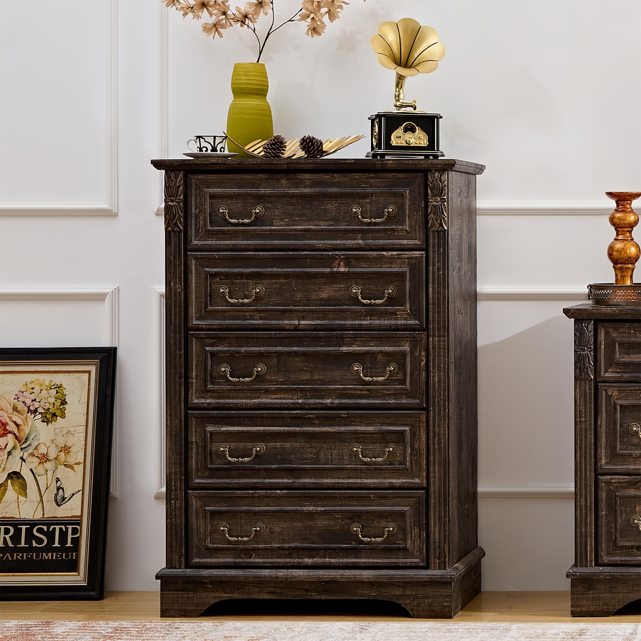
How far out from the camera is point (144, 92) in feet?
17.0

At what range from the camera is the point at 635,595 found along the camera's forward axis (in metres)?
4.33

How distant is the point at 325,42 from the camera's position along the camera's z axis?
16.8ft

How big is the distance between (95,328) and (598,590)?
2005 millimetres

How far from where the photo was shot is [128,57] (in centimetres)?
518

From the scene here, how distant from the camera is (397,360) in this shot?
434 cm

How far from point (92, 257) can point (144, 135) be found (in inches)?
18.5

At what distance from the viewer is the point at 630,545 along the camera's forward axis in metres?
4.30

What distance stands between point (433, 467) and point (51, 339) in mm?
1649

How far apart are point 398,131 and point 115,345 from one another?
1399mm

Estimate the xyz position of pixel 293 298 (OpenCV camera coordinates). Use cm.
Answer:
(-8, -6, 434)

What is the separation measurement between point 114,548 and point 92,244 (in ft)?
3.54

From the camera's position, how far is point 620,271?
4.57m

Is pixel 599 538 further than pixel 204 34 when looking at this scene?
No

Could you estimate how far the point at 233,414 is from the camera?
4.37m

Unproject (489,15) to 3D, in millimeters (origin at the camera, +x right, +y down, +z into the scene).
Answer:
(580, -1045, 5070)

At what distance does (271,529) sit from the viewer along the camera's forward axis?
437 cm

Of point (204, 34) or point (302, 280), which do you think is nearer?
point (302, 280)

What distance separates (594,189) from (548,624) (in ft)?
5.07

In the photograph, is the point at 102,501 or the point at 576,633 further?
the point at 102,501

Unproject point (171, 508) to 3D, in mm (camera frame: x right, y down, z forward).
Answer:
(-439, 557, 4375)
